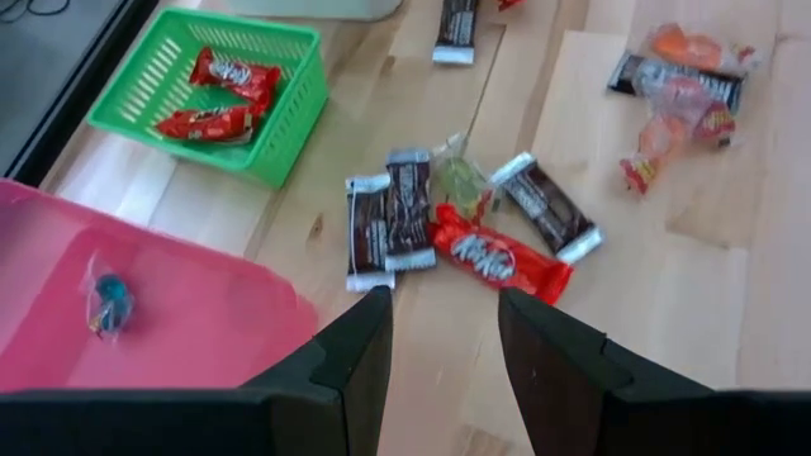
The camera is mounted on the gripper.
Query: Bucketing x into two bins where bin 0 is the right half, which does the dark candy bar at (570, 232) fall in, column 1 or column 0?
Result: Column 0.
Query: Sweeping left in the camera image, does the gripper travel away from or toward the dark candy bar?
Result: Away from.
